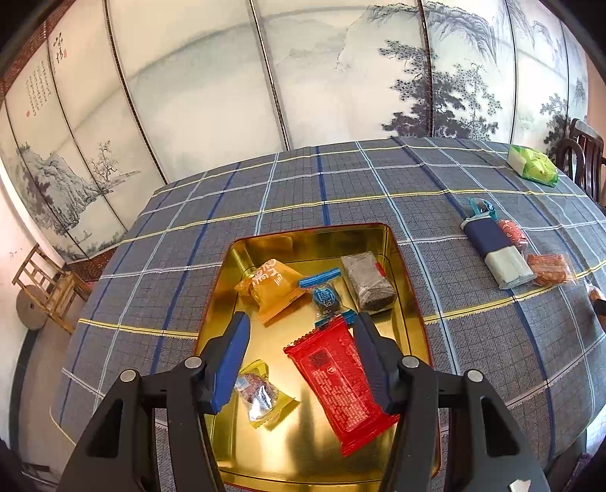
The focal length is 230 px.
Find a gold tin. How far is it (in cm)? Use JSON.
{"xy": [411, 291], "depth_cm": 17.2}
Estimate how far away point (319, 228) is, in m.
0.243
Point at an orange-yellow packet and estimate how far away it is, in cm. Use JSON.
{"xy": [273, 288], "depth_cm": 22.7}
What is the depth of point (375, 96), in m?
0.567
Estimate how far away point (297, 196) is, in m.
0.392
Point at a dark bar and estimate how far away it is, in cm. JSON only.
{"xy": [369, 282], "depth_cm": 21.0}
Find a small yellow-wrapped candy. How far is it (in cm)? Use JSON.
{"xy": [261, 394], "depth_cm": 16.0}
